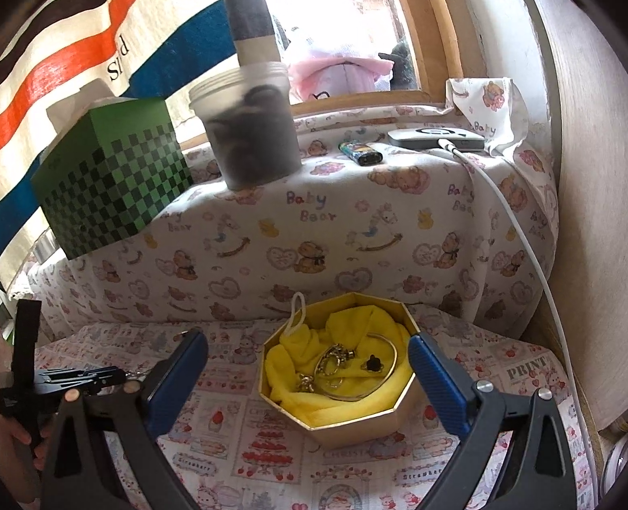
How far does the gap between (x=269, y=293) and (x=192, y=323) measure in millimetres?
121

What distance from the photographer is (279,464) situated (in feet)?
0.43

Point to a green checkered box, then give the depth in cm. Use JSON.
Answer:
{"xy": [108, 184], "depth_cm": 15.9}

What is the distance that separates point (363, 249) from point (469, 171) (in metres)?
0.11

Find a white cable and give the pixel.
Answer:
(513, 217)

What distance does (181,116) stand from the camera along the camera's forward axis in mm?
243

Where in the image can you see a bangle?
(386,346)

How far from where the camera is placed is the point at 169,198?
0.24 metres

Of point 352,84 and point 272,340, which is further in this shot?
point 352,84

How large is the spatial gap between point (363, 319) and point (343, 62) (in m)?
0.34

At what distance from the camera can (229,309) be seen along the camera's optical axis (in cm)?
26.6

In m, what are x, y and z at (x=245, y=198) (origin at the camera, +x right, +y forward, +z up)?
(-0.055, 0.193, 0.046)

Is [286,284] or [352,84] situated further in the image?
[352,84]

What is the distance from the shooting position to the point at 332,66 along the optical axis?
0.928ft

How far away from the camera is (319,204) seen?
0.19 m

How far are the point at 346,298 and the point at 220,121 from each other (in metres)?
0.19

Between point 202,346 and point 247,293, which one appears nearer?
point 202,346

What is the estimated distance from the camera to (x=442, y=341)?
0.658 ft

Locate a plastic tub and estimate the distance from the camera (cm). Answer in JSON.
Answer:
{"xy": [250, 128], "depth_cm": 18.0}

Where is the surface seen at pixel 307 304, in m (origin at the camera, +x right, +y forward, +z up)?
(-0.007, 0.252, -0.050)

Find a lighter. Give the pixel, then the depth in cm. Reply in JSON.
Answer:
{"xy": [361, 152], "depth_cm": 19.5}

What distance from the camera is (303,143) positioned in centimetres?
26.5
